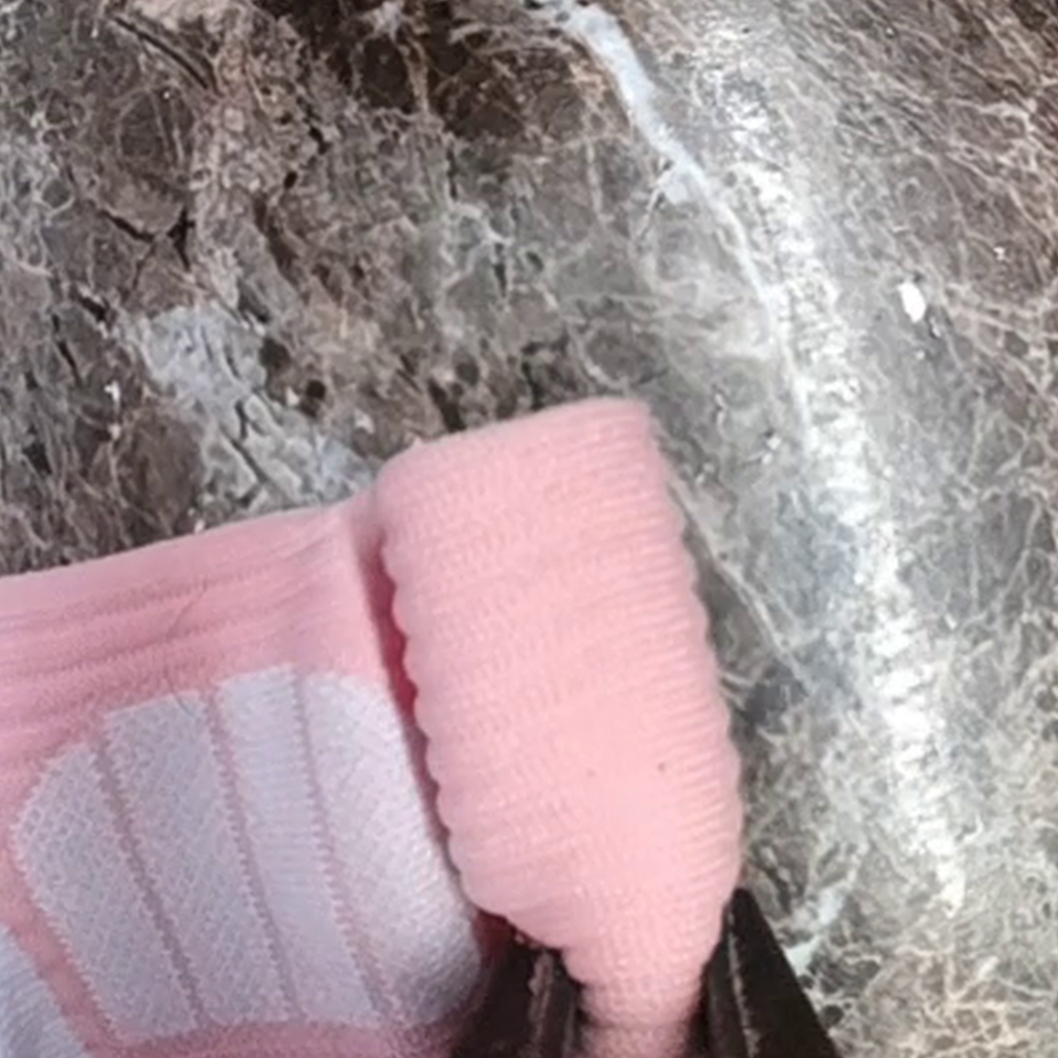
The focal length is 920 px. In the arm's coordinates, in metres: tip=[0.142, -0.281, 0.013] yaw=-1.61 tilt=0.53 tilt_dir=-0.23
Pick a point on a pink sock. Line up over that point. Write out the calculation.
Pink sock: at (116, 829)
Going straight down, the gripper lands at: (641, 930)
Gap right in the picture ≈ -0.059 m
Gap up in the picture ≈ 0.011 m
Picture right, in the arm's axes = (cos(yaw), sin(yaw)) = (cos(-1.61), sin(-1.61)) = (-0.039, -0.999)
Picture up, in the arm's axes = (-sin(yaw), cos(yaw)) = (0.999, -0.039)
Move = gap right × picture right + gap up × picture up = -0.059 × (-0.039, -0.999) + 0.011 × (0.999, -0.039) = (0.013, 0.059) m
Goal = tip + move = (0.142, -0.281) + (0.013, 0.059) = (0.155, -0.222) m
Distance to move = √(0.013² + 0.059²) = 0.060 m
Lined up already (within 0.02 m)? 0.060 ≥ 0.02, so no
